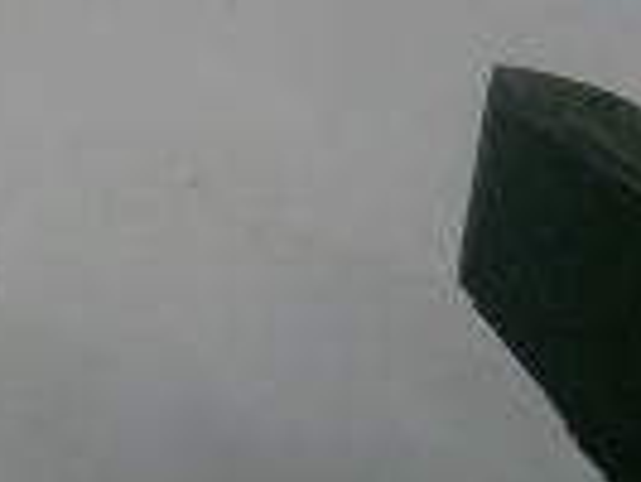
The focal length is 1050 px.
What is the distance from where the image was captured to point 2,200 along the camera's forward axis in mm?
174

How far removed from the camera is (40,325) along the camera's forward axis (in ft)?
0.521

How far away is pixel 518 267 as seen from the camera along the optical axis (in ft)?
0.334

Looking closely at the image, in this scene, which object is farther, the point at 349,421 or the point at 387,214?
the point at 387,214

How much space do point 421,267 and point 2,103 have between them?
81 mm

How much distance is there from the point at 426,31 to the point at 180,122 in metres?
0.052

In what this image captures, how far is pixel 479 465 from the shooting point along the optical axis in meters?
0.151

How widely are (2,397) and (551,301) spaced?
86mm

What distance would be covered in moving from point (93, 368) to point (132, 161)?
4.2 cm

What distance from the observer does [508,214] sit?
0.337ft

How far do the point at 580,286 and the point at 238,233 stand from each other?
3.38 inches

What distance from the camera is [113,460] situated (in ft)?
0.480

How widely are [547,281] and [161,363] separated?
0.242 feet

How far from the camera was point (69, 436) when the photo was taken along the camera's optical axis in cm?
14.8

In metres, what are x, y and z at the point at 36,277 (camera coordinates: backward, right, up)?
(-0.164, -0.045, -0.006)

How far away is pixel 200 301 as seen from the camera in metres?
0.164

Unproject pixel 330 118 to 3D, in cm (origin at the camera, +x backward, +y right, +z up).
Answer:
(-19.0, 0.1, 2.2)

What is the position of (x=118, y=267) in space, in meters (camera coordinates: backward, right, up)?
(-0.167, -0.032, -0.004)

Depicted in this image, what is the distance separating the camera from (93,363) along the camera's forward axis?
15.6 centimetres
